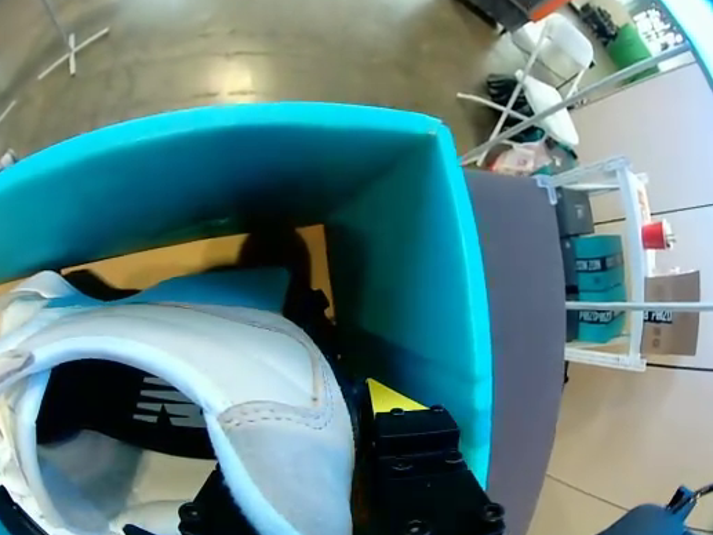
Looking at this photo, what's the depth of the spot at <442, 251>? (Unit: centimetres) The depth is 8.6 cm.
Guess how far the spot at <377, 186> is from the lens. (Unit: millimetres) It's 117 mm away.
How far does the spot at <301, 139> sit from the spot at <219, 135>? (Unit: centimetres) Around 2.2 cm.
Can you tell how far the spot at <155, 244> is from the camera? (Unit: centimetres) Approximately 15.0 cm.
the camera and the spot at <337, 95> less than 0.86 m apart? no
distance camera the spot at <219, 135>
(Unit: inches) Roughly 2.4 in.
